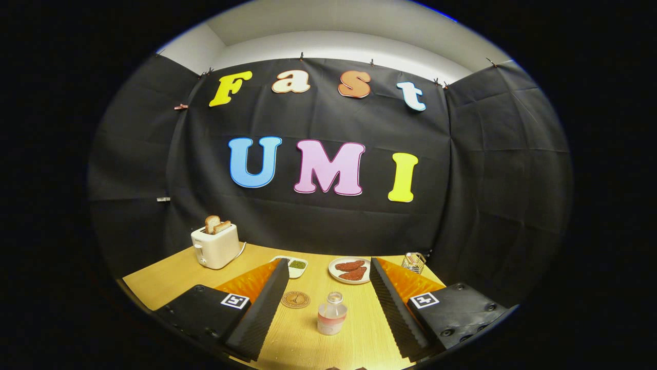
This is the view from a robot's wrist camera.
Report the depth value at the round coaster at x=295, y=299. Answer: roughly 389 millimeters
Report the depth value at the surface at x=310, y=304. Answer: roughly 379 millimeters
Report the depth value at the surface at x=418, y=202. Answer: roughly 862 millimeters
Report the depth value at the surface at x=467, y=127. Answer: roughly 733 millimeters
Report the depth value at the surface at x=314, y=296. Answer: roughly 425 millimeters
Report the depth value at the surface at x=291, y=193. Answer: roughly 818 millimeters
